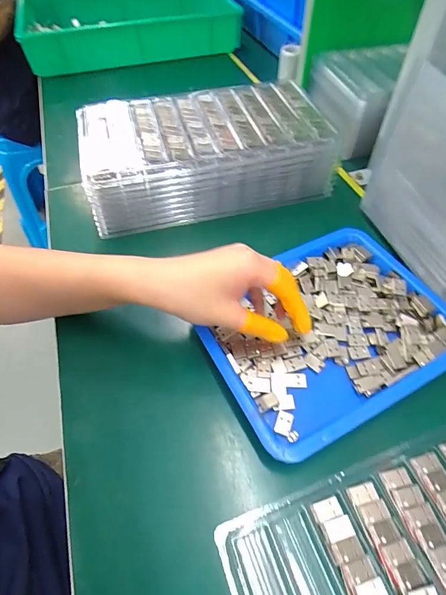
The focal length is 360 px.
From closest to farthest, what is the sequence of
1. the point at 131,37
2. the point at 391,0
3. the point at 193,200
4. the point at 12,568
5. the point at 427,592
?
the point at 427,592, the point at 12,568, the point at 193,200, the point at 391,0, the point at 131,37

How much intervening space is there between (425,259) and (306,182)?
0.166 metres

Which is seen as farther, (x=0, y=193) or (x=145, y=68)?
(x=0, y=193)

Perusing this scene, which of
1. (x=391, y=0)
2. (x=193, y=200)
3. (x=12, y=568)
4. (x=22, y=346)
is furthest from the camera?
(x=22, y=346)

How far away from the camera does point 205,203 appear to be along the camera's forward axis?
42.9cm

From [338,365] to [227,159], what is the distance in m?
0.250

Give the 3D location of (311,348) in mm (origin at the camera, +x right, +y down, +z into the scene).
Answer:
(80, 46, 327)

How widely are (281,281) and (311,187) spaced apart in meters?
0.227

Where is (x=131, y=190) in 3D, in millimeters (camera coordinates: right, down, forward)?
(-100, -117, 395)

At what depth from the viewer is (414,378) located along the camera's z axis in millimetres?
292

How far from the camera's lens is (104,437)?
29.7 centimetres

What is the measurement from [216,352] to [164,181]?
203 mm

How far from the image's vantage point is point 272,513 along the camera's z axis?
0.827 ft

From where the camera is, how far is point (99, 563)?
243 millimetres

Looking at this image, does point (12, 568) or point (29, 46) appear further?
point (29, 46)

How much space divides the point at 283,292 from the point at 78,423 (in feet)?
0.659

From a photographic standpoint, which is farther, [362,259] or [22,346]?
[22,346]

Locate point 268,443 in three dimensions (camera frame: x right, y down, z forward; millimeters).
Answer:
(33, 107, 262)

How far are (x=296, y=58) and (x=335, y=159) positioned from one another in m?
0.301

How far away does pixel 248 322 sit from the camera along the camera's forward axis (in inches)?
11.23

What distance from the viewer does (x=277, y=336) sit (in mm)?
299

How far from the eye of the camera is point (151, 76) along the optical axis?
782 millimetres

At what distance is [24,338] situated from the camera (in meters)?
1.220
